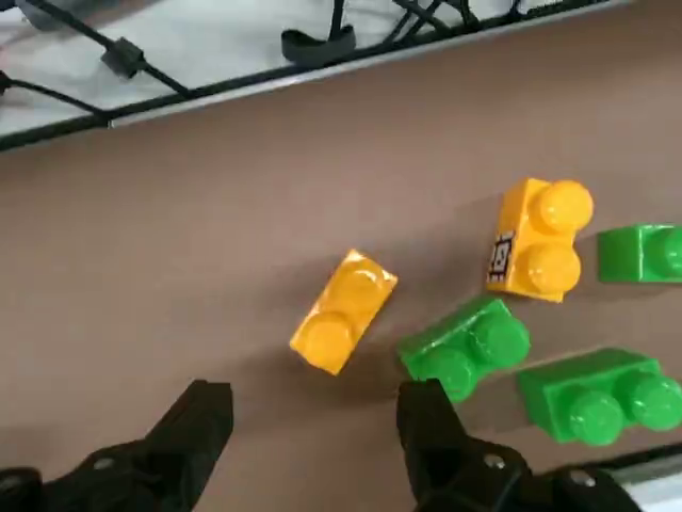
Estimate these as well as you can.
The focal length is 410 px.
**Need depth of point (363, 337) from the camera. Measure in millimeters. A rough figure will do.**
around 257 millimetres

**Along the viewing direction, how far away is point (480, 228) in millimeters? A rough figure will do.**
around 258 millimetres

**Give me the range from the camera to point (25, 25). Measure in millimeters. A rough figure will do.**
around 269 millimetres

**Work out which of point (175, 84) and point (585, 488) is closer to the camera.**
point (585, 488)

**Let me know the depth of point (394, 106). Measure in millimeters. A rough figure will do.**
around 263 millimetres

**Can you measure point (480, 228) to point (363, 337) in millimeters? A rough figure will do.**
around 100 millimetres

